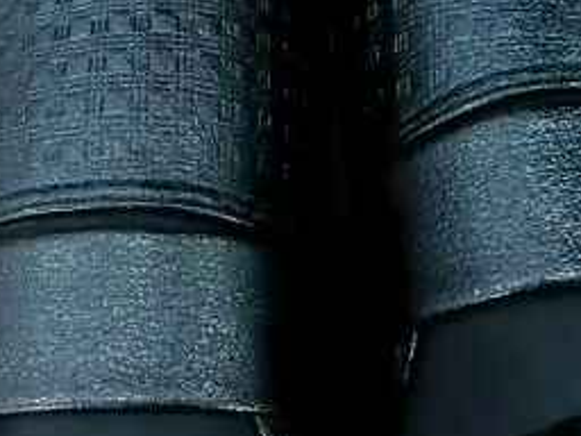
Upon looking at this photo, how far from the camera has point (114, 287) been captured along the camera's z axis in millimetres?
104

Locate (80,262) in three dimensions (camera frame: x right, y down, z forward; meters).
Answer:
(-0.027, 0.006, 0.105)

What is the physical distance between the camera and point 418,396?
105mm

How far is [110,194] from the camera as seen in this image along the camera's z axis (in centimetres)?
10.7

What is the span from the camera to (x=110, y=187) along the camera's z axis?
0.353ft

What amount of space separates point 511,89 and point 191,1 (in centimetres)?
4.6

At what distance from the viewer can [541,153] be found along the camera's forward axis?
0.342 feet

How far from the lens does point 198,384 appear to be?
10.1cm

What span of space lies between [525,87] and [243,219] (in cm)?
4.2

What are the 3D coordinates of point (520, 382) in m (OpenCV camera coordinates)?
(0.029, 0.021, 0.099)

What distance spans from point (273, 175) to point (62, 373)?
40 mm

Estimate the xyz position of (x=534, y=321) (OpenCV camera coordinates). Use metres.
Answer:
(0.031, 0.013, 0.100)

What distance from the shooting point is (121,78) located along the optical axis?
0.361 feet

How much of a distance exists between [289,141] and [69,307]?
0.039m

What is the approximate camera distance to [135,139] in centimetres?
10.9

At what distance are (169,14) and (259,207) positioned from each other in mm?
30

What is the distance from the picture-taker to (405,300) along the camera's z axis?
110 millimetres

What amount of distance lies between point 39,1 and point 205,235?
4.2 centimetres
